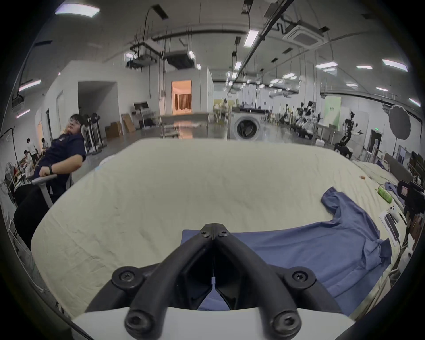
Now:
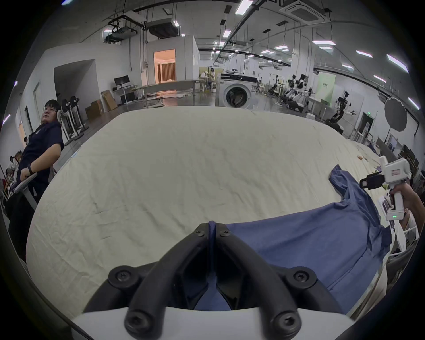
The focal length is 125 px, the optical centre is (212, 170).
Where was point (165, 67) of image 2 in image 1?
[182, 97]
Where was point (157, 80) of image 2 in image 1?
[174, 109]
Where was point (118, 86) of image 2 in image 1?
[137, 111]
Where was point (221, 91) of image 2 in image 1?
[232, 124]
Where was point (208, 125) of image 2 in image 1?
[215, 156]
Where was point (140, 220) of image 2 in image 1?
[151, 223]
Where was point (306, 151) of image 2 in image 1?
[301, 178]
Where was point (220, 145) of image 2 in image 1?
[222, 173]
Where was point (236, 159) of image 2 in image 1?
[234, 185]
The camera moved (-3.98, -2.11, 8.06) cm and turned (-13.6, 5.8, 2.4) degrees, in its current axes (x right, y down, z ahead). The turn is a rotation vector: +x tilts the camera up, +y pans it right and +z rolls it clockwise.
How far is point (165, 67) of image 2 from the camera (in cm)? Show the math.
In image 1: (182, 97)
Lens distortion: too large to triangulate
Depth by eye ≈ 493.0 cm
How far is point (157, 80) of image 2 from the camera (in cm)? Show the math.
In image 1: (174, 109)
Lens distortion: too large to triangulate
Depth by eye ≈ 520.5 cm
